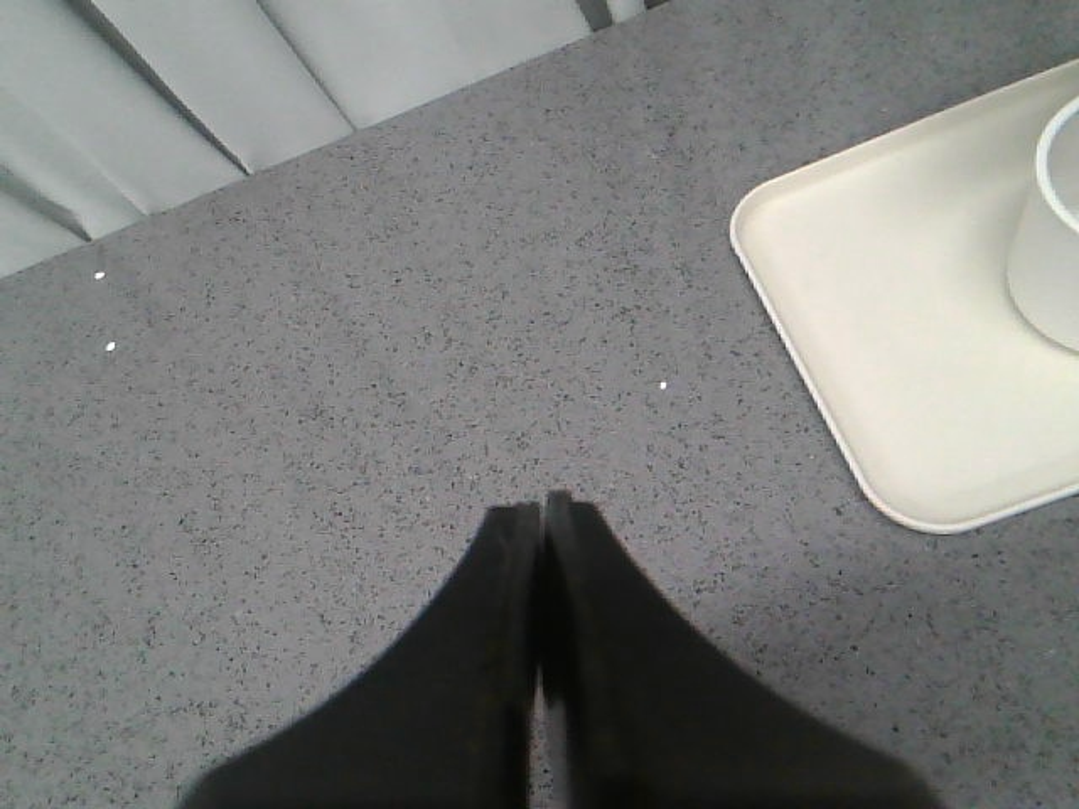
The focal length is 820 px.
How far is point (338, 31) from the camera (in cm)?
56.3
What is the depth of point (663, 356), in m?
0.449
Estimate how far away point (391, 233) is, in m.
0.557
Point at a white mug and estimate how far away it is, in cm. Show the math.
Location: (1042, 260)
Endpoints: (1042, 132), (1042, 332)
Size in the image = 332 - 132 = 200 px
Physical size ≈ 9.2 cm
Distance = focal length * physical size / size in the image = 820 * 9.2 / 200 = 37.7 cm
